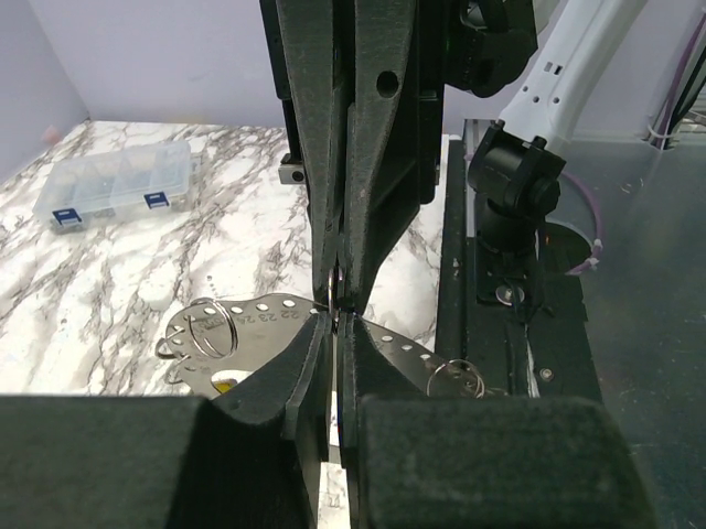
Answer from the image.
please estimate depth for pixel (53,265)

Roughly 55.5 centimeters.

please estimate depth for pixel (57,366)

Roughly 44.7 centimeters.

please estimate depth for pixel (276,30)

Roughly 16.7 centimeters.

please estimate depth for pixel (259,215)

Roughly 60.5 centimeters.

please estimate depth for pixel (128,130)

Roughly 80.6 centimeters.

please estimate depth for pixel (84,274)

Roughly 54.0 centimeters.

